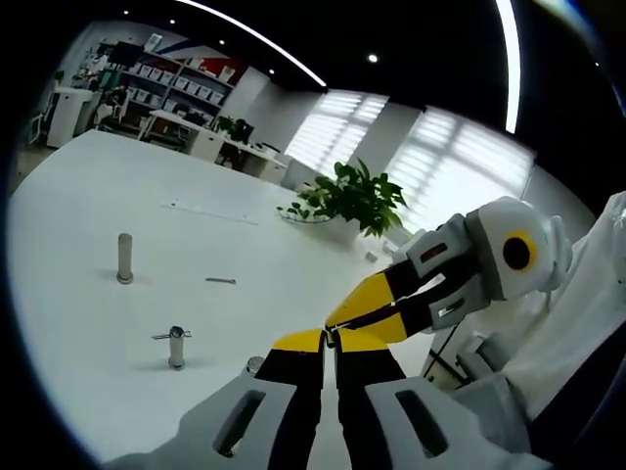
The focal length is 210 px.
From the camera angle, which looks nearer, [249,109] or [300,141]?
[300,141]

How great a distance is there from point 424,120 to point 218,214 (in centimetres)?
301.9

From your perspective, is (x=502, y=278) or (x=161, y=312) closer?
(x=502, y=278)

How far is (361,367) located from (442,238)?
0.112 m

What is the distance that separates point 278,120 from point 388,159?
3.324 metres

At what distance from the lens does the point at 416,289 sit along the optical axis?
0.131 metres

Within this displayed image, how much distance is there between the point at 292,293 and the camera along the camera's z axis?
392 mm

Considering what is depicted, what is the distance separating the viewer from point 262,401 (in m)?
0.046

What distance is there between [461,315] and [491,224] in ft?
0.233

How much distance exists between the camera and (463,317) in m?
0.125

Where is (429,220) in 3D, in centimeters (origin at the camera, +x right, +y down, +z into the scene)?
(122.3, -21.3, 222.9)

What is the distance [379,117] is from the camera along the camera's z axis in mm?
2777

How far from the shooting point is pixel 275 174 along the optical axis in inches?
123.61

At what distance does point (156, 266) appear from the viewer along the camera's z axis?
8.98 inches

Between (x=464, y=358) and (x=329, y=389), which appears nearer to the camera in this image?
(x=329, y=389)

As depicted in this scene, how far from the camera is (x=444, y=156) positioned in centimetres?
218.9

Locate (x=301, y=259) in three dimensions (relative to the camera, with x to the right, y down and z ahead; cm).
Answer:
(-6.5, 5.6, 54.4)

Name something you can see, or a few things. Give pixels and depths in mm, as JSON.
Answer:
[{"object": "loose cotter pin", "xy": [220, 281], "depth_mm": 300}]
